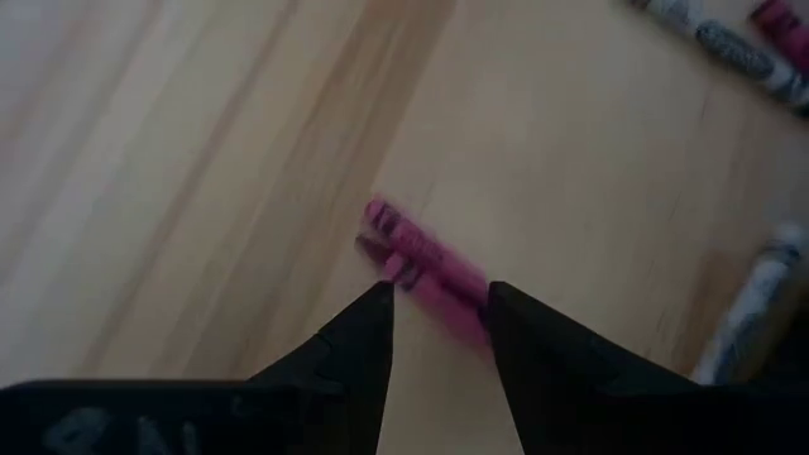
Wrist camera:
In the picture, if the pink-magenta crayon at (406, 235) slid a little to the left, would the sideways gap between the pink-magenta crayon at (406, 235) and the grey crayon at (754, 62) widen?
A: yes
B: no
A
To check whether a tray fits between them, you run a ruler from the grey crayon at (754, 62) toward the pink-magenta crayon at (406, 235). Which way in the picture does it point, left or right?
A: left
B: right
A
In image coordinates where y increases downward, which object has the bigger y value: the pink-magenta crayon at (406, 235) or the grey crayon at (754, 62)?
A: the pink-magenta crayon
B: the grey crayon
A
